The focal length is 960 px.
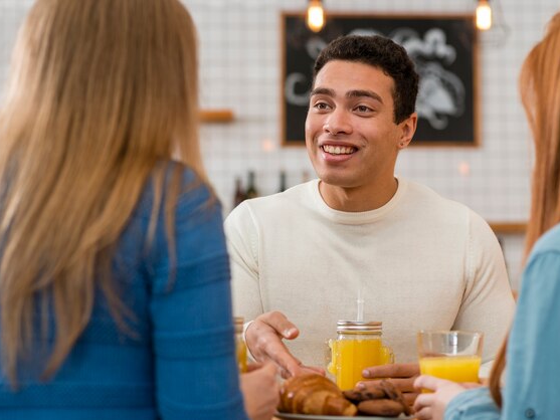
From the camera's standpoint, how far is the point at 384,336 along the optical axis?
7.56ft

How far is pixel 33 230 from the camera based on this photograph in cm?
114

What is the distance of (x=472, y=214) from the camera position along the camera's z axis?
96.6 inches

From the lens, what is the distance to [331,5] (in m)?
4.63

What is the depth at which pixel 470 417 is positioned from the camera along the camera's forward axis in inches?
51.2

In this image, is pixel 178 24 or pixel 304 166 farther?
pixel 304 166

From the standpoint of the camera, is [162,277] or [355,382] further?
[355,382]

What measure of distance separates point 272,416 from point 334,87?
114 cm

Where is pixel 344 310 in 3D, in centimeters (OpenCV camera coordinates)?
(16, 24, 232)

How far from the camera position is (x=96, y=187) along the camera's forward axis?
1153mm

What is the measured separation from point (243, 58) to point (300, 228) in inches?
92.0

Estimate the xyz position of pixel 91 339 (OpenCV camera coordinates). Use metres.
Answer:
(-0.23, 0.16, 1.17)

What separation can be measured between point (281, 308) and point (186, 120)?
117cm

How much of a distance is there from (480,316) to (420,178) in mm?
2381

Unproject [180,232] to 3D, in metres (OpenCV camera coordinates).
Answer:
(-0.12, 0.03, 1.17)

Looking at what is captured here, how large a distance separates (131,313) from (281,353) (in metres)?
0.82

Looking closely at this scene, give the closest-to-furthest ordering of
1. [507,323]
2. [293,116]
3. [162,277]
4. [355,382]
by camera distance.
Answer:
[162,277], [355,382], [507,323], [293,116]

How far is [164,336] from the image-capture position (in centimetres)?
117

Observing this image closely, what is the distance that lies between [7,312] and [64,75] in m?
0.30

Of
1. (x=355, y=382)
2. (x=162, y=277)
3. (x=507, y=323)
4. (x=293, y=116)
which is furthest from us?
(x=293, y=116)

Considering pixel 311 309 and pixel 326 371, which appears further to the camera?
pixel 311 309

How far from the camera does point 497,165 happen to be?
4.68m

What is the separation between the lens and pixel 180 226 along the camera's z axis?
1.18 meters
